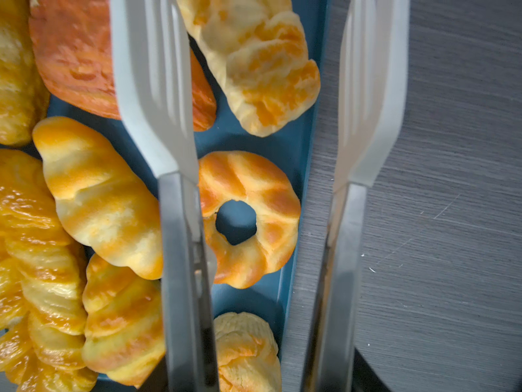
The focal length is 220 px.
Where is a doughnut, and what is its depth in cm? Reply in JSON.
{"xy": [238, 176], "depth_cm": 15.4}
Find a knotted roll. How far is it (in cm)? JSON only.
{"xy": [108, 207], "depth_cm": 15.1}
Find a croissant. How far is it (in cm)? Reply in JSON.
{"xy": [6, 93], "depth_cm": 14.1}
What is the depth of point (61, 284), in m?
0.17
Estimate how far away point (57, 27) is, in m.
0.12
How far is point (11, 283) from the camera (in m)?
0.17
